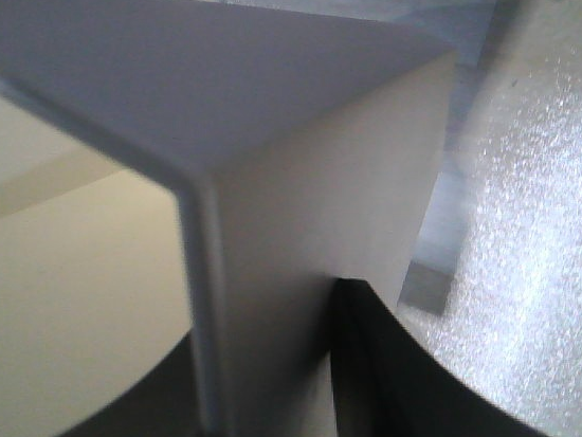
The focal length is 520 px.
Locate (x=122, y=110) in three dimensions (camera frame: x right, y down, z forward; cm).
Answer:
(-2.0, -1.3, 6.3)

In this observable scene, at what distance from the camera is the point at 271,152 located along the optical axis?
0.062m

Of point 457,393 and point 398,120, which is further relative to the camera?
point 398,120

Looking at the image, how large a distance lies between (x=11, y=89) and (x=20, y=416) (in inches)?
8.21

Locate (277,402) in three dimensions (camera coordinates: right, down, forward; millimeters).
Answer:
(-2, 30, 86)

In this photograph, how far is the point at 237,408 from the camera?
0.072 meters

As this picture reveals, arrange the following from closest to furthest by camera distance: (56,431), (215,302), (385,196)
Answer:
(215,302)
(385,196)
(56,431)

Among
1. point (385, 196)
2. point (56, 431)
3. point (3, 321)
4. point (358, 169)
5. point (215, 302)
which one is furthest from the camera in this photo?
point (3, 321)

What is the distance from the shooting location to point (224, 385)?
67 millimetres

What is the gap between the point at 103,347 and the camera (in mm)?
285

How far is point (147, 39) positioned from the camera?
3.64 inches

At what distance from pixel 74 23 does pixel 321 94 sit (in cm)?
4.7

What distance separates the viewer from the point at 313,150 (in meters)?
0.073

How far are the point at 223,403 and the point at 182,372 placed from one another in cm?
1.4

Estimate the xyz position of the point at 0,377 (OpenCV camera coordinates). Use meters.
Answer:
(-0.131, 0.072, 0.242)

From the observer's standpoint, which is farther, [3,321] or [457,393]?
[3,321]

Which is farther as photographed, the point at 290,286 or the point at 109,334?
the point at 109,334

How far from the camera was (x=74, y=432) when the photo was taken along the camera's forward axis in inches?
2.66

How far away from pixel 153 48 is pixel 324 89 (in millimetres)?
31

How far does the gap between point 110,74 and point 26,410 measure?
0.208 metres

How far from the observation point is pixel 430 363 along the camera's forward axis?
3.31 inches

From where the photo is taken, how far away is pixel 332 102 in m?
0.080

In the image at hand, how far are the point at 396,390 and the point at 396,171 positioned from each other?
0.214 feet
